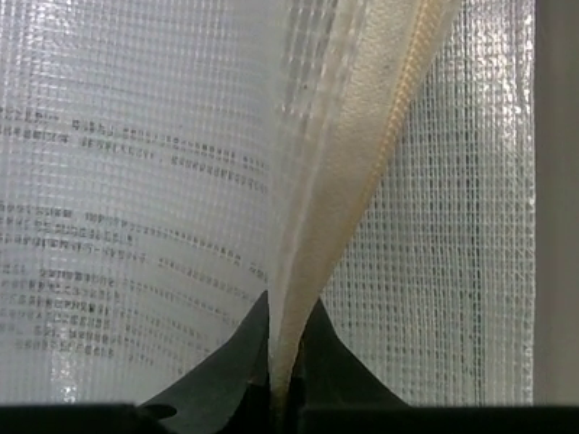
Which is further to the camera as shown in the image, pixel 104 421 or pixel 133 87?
pixel 133 87

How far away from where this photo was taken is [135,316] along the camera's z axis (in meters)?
0.204

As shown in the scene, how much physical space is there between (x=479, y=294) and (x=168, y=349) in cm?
11.0

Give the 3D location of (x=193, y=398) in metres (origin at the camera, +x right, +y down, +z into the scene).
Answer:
(-0.013, 0.025, 0.080)

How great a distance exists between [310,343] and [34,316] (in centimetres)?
14.0

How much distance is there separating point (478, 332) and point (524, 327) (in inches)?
0.60

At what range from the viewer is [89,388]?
202mm

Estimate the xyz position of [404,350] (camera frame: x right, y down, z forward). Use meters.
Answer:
(0.039, 0.046, 0.193)

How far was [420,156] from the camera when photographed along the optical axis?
0.618ft

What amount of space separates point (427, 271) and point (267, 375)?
4.54 inches

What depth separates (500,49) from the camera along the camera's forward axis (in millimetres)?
185

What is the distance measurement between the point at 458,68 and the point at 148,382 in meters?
0.150

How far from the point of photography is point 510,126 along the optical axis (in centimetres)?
18.6

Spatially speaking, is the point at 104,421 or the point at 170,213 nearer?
the point at 104,421

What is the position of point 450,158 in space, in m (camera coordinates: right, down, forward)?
(0.054, -0.019, 0.188)

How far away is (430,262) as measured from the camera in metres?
0.193

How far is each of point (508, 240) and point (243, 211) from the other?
90 millimetres

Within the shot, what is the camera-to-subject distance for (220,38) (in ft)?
0.643

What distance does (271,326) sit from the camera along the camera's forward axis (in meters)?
0.114

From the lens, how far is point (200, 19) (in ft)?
0.651
